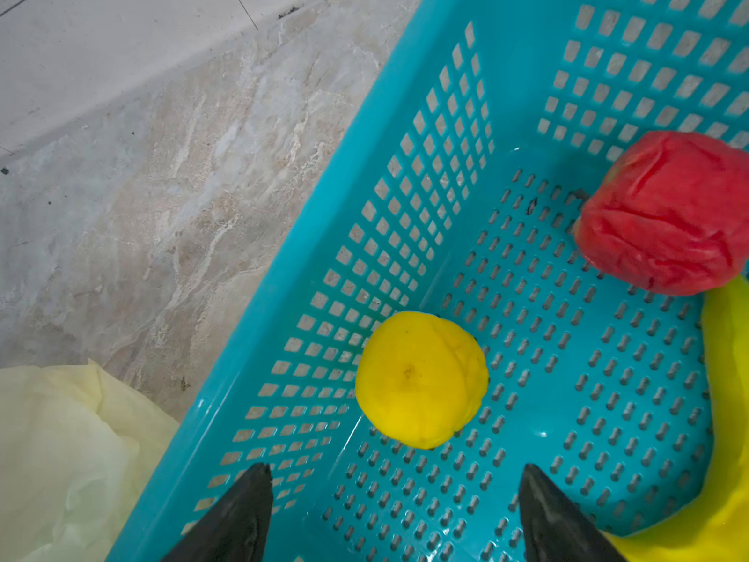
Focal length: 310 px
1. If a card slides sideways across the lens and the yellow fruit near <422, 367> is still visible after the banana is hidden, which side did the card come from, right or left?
right
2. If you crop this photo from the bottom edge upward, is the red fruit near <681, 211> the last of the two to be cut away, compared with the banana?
yes
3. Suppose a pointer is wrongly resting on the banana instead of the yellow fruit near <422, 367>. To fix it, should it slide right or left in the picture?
left
